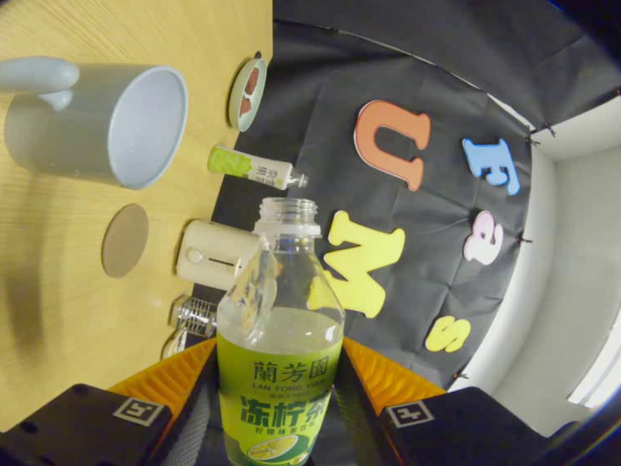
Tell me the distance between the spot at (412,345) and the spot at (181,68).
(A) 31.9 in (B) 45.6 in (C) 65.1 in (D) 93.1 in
B
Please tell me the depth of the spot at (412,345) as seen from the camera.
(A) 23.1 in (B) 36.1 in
B
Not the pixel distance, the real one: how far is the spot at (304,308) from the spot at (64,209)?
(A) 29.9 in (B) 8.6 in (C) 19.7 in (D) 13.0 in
B
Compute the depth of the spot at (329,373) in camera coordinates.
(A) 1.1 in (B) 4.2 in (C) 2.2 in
B
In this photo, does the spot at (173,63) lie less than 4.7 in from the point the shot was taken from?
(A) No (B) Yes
A
